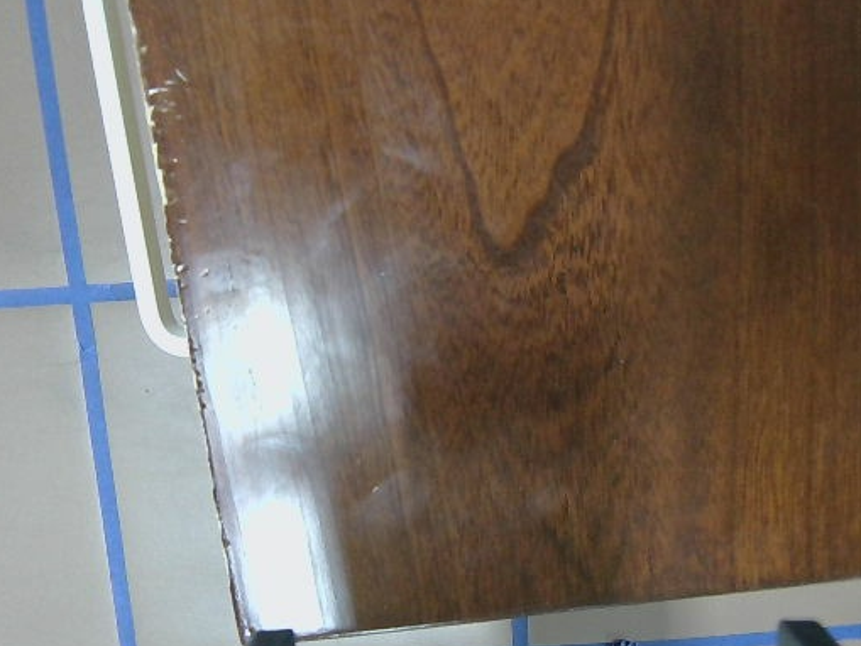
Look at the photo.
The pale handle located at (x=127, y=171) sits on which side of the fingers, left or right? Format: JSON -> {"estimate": "left"}
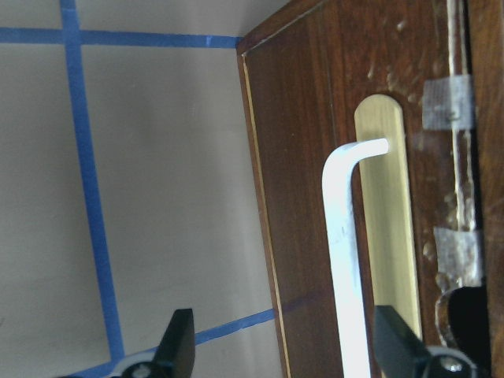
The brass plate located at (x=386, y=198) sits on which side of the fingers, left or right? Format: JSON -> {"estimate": "right"}
